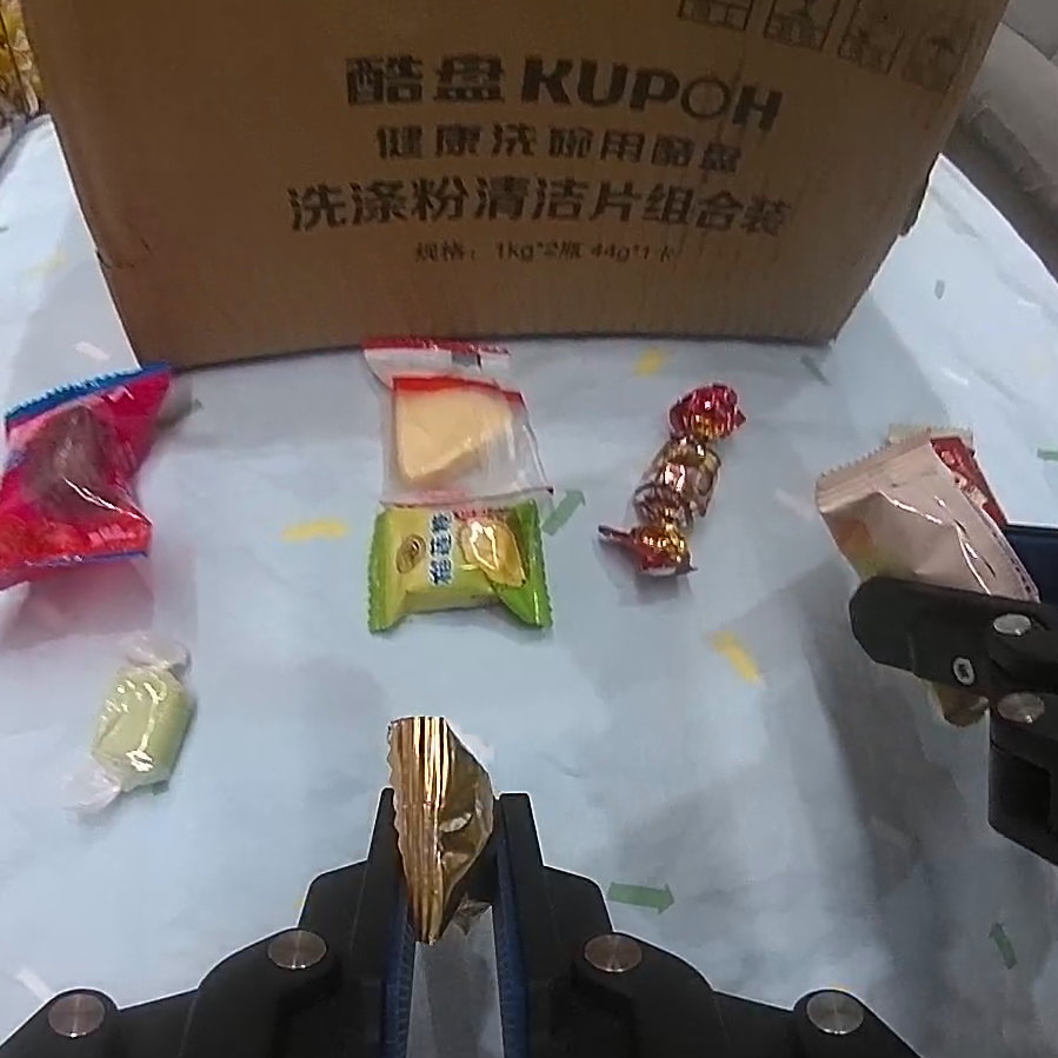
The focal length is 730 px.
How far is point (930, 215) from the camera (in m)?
0.27
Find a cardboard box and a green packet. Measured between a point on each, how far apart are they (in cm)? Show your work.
Cardboard box: pixel (366, 82), depth ≈ 12.2 cm
Green packet: pixel (432, 560), depth ≈ 16.5 cm
Offset across the image ≈ 10.2 cm
Depth offset = 16.5 - 12.2 = 4.3 cm
Straight-line distance = sqrt(offset across the image^2 + depth offset^2) = sqrt(10.2^2 + 4.3^2) = 11.1 cm
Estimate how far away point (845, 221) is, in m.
0.16
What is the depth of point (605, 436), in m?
0.20
